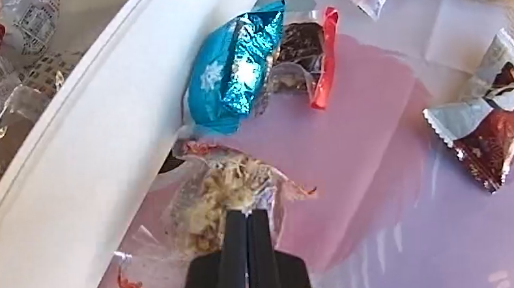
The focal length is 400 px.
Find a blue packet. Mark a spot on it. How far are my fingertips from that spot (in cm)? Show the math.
Where the fingertips would meet: at (247, 228), depth ≈ 12.9 cm
Blue packet: at (235, 72), depth ≈ 18.6 cm
Ahead = object depth - fingertip depth = 18.6 - 12.9 = 5.7 cm
Right of the fingertips ≈ -0.5 cm
Down from the fingertips ≈ -5.8 cm
Distance = √(ahead² + right² + down²) = √(5.7² + (-0.5)² + (-5.8)²) = 8.1 cm
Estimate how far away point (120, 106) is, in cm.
15.9
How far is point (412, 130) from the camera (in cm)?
19.0
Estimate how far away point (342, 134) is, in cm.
19.7
